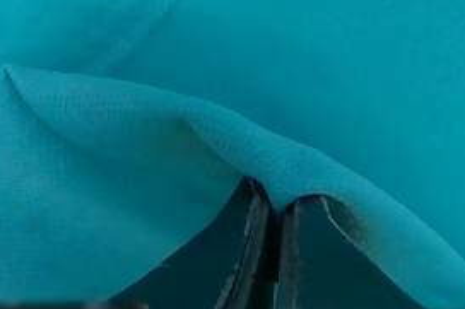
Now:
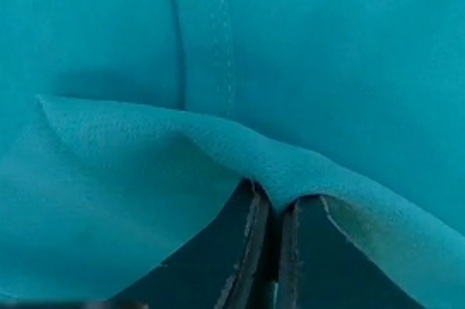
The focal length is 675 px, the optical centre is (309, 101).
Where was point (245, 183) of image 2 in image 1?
on the gripper
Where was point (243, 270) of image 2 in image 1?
on the gripper
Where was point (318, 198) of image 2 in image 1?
on the gripper
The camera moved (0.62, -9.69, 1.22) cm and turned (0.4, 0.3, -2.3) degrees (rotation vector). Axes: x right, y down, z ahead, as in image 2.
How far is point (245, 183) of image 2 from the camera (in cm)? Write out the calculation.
Match in image 1: it moves with the camera, so can't triangulate
Depth by eye ≈ 12.9 cm
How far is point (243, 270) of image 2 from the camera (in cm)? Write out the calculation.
Match in image 1: it moves with the camera, so can't triangulate
Depth by eye ≈ 8.8 cm
